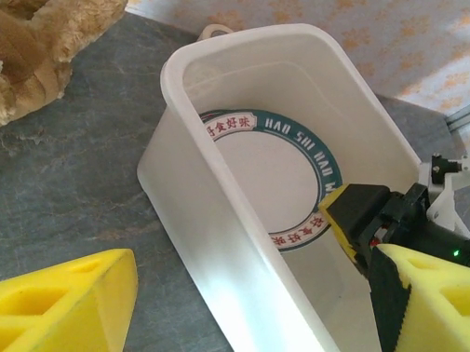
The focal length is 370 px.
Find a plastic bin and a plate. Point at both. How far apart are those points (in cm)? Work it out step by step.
Plastic bin: pixel (300, 300), depth ~ 24.0 cm
Plate: pixel (285, 169), depth ~ 43.0 cm
Difference in the image plane ~ 6.6 cm
Depth difference = 43.0 - 24.0 = 19.0 cm
Straight-line distance = sqrt(difference in the image plane**2 + depth difference**2) = sqrt(6.6**2 + 19.0**2) = 20.1 cm
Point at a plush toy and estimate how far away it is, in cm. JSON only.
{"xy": [18, 44], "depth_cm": 31.0}
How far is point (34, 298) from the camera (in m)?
0.073
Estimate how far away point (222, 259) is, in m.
0.310
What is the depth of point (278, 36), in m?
0.365
